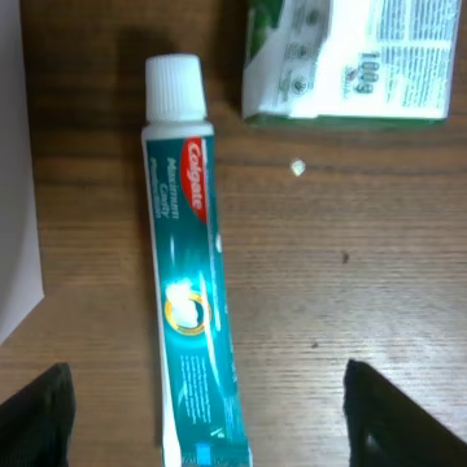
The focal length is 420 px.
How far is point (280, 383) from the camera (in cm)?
16.3
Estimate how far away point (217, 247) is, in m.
0.133
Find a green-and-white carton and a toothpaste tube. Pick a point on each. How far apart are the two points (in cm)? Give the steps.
Green-and-white carton: pixel (350, 57), depth ≈ 11.0 cm
Toothpaste tube: pixel (204, 430), depth ≈ 14.6 cm
Difference in the image plane ≈ 12.1 cm
Depth difference = 14.6 - 11.0 = 3.6 cm
Straight-line distance = √(difference in the image plane² + depth difference²) = √(12.1² + 3.6²) = 12.6 cm
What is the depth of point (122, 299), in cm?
15.4
